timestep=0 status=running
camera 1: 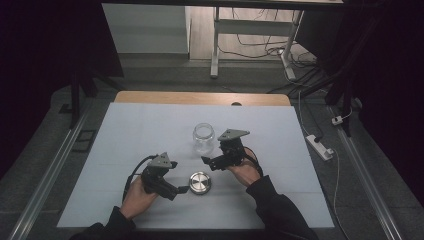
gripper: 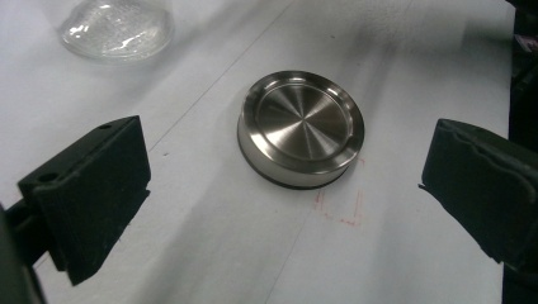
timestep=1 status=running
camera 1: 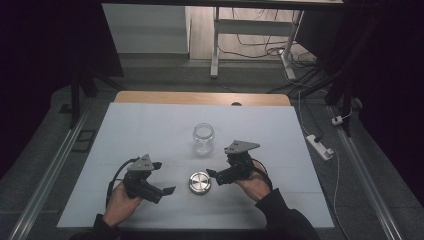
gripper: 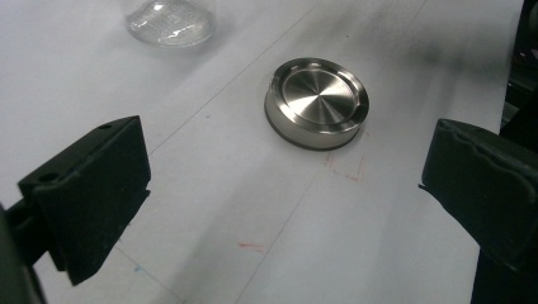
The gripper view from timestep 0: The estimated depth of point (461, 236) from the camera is 158 mm.
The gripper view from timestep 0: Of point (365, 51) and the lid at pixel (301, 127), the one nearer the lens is the lid at pixel (301, 127).
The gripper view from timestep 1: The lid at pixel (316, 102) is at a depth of 190 mm.
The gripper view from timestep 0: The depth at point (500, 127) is 209 mm.
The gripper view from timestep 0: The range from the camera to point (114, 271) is 120 mm.
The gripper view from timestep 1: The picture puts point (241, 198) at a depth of 164 mm.
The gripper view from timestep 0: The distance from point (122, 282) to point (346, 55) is 209 mm.
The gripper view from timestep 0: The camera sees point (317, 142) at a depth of 151 mm.
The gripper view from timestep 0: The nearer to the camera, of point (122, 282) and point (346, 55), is point (122, 282).
